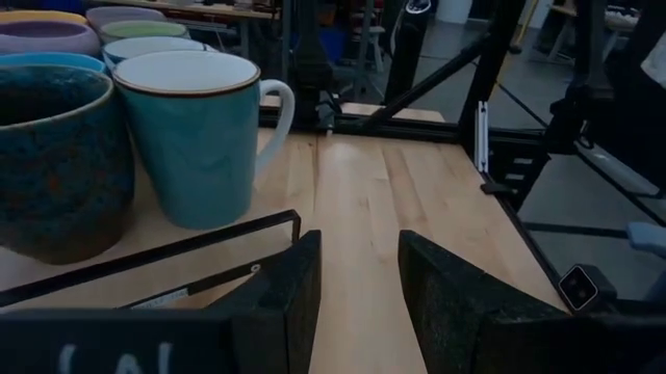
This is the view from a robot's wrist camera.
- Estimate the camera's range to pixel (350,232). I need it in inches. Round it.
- Roughly 20 inches from the viewpoint.
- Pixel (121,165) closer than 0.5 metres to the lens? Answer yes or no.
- yes
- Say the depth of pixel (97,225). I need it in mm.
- Roughly 214 millimetres from the viewpoint.
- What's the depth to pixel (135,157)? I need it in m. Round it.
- Somewhere near 0.25 metres.
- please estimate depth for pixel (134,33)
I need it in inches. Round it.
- Somewhere near 13 inches.
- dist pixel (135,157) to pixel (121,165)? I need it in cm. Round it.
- Around 4 centimetres.
